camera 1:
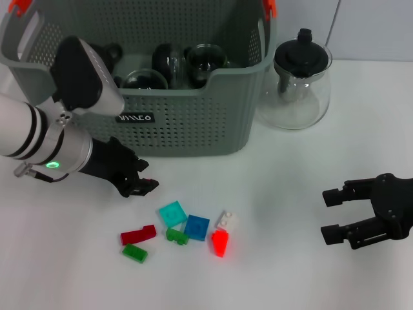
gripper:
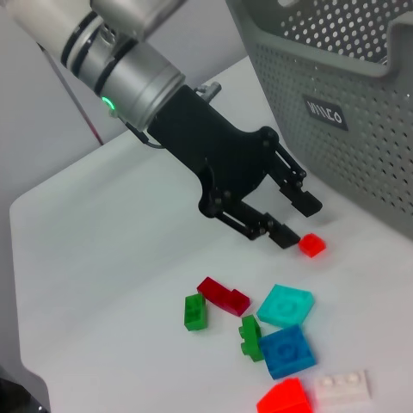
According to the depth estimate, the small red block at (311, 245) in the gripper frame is 0.44 m from the camera.
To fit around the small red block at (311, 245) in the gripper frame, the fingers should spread 0.02 m.
